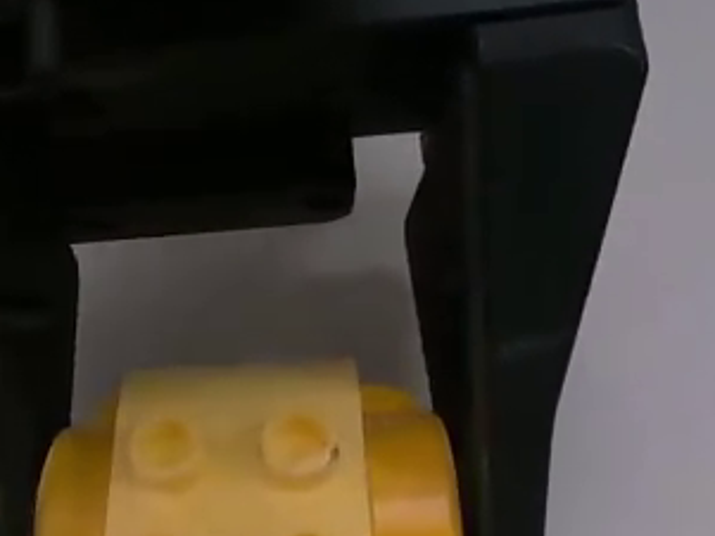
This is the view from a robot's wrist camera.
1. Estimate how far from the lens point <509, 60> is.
roughly 0.103 metres
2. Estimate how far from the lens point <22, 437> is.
roughly 0.111 metres
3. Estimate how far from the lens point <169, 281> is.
roughly 0.186 metres
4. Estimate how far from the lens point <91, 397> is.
roughly 0.167 metres
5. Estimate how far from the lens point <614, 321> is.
roughly 0.180 metres
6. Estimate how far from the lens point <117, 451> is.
roughly 0.104 metres
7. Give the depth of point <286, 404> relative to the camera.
roughly 0.109 metres
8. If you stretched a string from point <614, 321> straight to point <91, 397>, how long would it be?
roughly 0.098 metres
